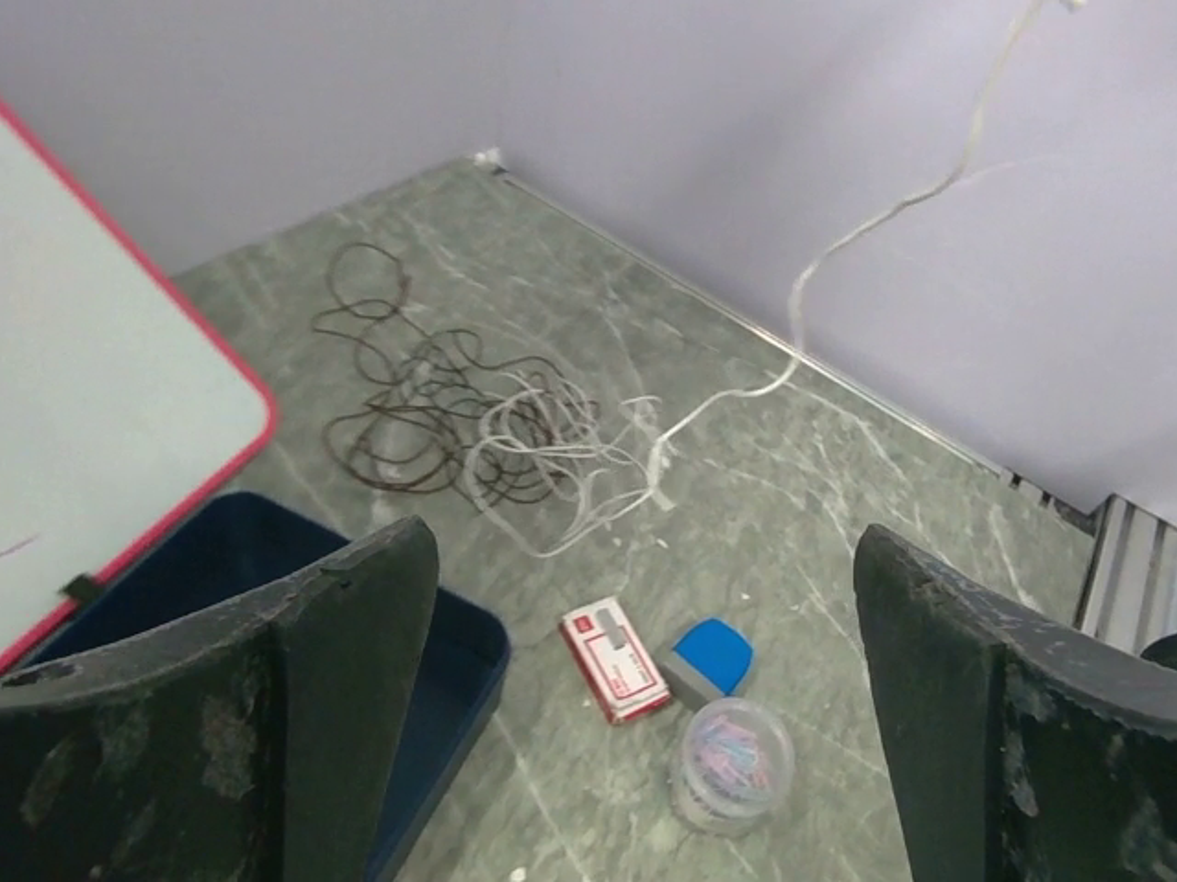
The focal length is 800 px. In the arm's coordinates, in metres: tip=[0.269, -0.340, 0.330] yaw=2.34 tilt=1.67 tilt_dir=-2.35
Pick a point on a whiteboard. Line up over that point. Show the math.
Whiteboard: at (83, 412)
Spot straight below the gripper: below the image
Gap right in the image ≈ -0.259 m
Gap up in the image ≈ 0.208 m
Image right, in the arm's axes = (cos(yaw), sin(yaw)) = (cos(2.34), sin(2.34)) = (-0.696, 0.718)
Image up, in the arm's axes = (-sin(yaw), cos(yaw)) = (-0.718, -0.696)
Move = gap right * image right + gap up * image up = -0.259 * (-0.696, 0.718) + 0.208 * (-0.718, -0.696) = (0.031, -0.331) m
Goal = tip + move = (0.269, -0.340) + (0.031, -0.331) = (0.300, -0.671) m
Length of the move = sqrt(0.031^2 + (-0.331)^2) = 0.332 m
Lined up already (within 0.02 m)? 0.332 >= 0.02, so no
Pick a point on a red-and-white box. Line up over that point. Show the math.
Red-and-white box: at (620, 671)
Spot straight below the gripper: below the image
Gap right in the image ≈ 0.045 m
Gap up in the image ≈ 0.140 m
Image right, in the arm's axes = (cos(yaw), sin(yaw)) = (cos(2.34), sin(2.34)) = (-0.696, 0.718)
Image up, in the arm's axes = (-sin(yaw), cos(yaw)) = (-0.718, -0.696)
Move = gap right * image right + gap up * image up = 0.045 * (-0.696, 0.718) + 0.140 * (-0.718, -0.696) = (-0.132, -0.065) m
Goal = tip + move = (0.269, -0.340) + (-0.132, -0.065) = (0.137, -0.405) m
Length of the move = sqrt((-0.132)^2 + (-0.065)^2) = 0.147 m
Lined up already (within 0.02 m)? 0.147 >= 0.02, so no
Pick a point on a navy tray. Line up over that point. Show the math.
Navy tray: at (245, 542)
Spot straight below the gripper: below the image
Gap right in the image ≈ -0.179 m
Gap up in the image ≈ 0.186 m
Image right, in the arm's axes = (cos(yaw), sin(yaw)) = (cos(2.34), sin(2.34)) = (-0.696, 0.718)
Image up, in the arm's axes = (-sin(yaw), cos(yaw)) = (-0.718, -0.696)
Move = gap right * image right + gap up * image up = -0.179 * (-0.696, 0.718) + 0.186 * (-0.718, -0.696) = (-0.009, -0.258) m
Goal = tip + move = (0.269, -0.340) + (-0.009, -0.258) = (0.260, -0.598) m
Length of the move = sqrt((-0.009)^2 + (-0.258)^2) = 0.258 m
Lined up already (within 0.02 m)? 0.258 >= 0.02, so no
